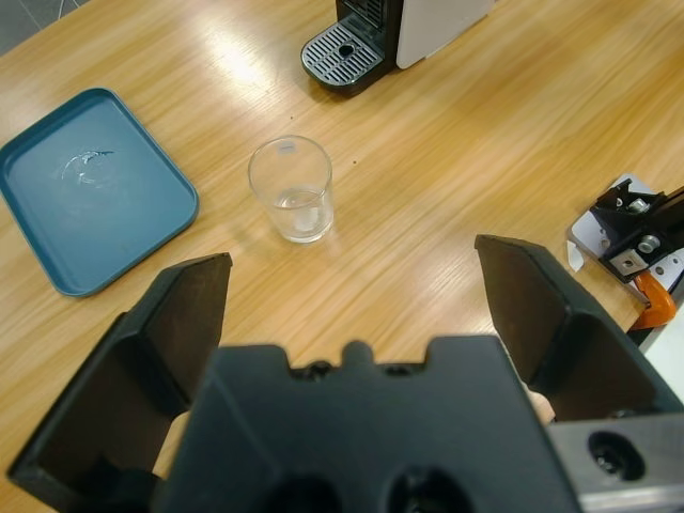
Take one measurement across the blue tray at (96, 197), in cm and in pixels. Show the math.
Actual span ~ 17.4 cm
Edges: (25, 236), (156, 143)
Apparent span = sqrt((156 - 25)**2 + (236 - 143)**2) = 161 px
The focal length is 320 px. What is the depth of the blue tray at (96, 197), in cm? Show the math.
Depth = focal length * actual span / apparent span = 320 * 17.4 / 161 = 34.6 cm
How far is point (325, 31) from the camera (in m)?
0.39
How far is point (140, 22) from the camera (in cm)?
42.9
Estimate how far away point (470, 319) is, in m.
0.32
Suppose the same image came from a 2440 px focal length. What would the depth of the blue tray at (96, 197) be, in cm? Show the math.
Depth = focal length * actual span / apparent span = 2440 * 17.4 / 161 = 263.7 cm
